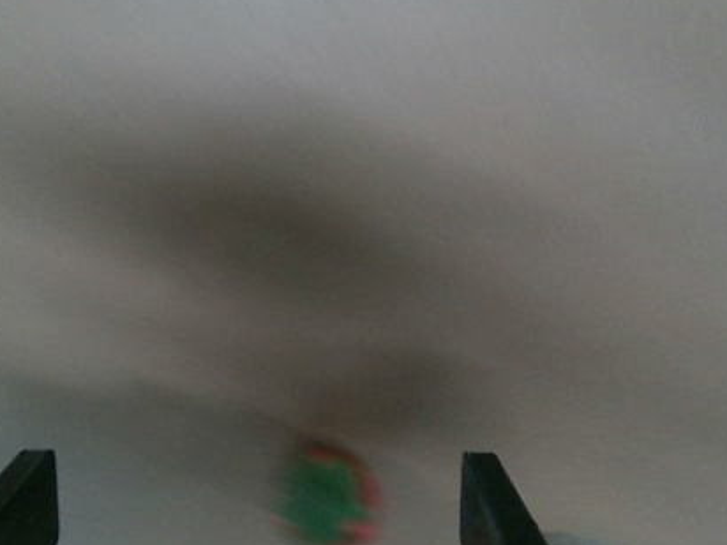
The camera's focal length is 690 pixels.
10 cm forward along the gripper axis — would that still leave it short of the strawberry? (yes/no) no
what sideways move puts the gripper in line with the strawberry? Round it. Tell me briefly. Around 2 cm right.
How far above or below the gripper's pointing line is the strawberry in the wrist camera image? Round it. Tell me briefly. Roughly 4 cm down.
